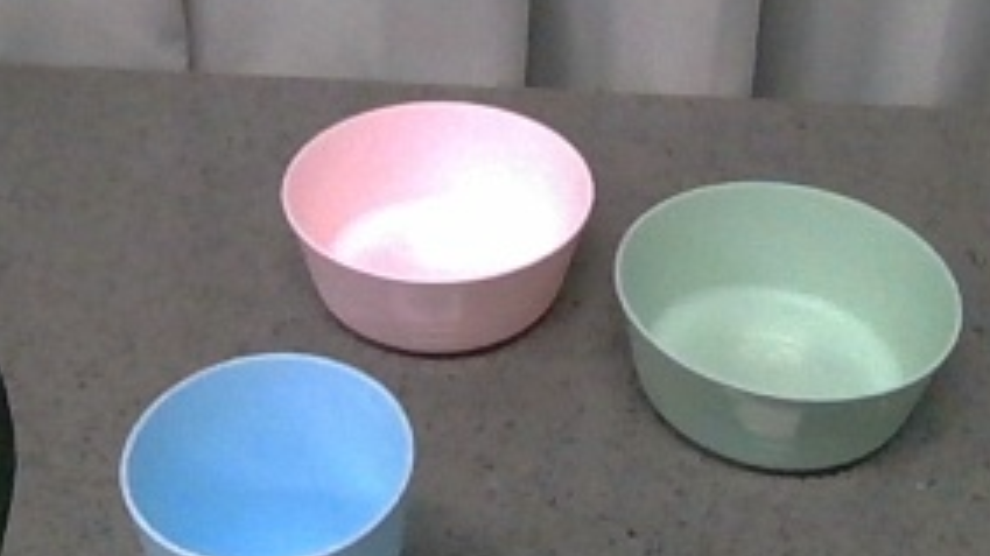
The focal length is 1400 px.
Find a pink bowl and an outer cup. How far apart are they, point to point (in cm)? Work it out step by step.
Pink bowl: pixel (435, 215), depth ≈ 58.6 cm
Outer cup: pixel (267, 473), depth ≈ 41.0 cm
Gap in the image plane ≈ 7.8 cm
Depth gap = 58.6 - 41.0 = 17.6 cm
Distance = sqrt(gap in the image plane^2 + depth gap^2) = sqrt(7.8^2 + 17.6^2) = 19.3 cm
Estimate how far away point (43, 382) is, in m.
0.507
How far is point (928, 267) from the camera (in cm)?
49.3
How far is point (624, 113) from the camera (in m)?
0.672
